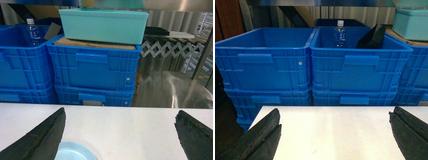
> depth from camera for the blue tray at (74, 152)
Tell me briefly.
Around 336 millimetres.
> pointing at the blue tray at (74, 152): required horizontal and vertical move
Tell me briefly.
Just 95 millimetres to the left and 251 millimetres down.
